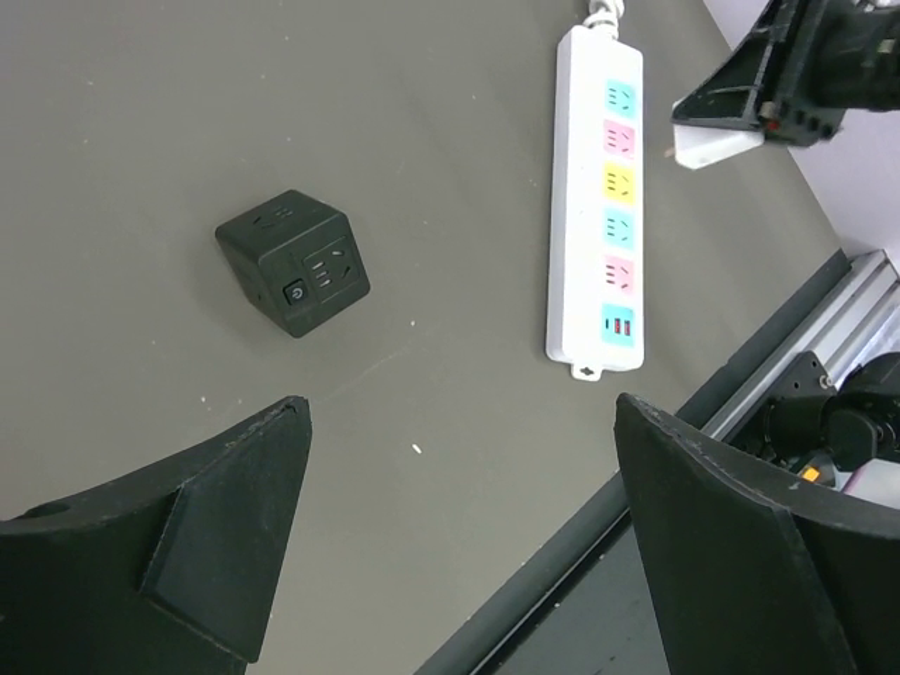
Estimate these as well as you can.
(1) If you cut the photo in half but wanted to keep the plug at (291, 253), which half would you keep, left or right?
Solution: Left.
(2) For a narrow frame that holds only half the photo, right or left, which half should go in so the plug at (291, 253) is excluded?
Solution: Right.
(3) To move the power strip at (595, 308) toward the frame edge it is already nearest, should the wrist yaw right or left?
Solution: Left.
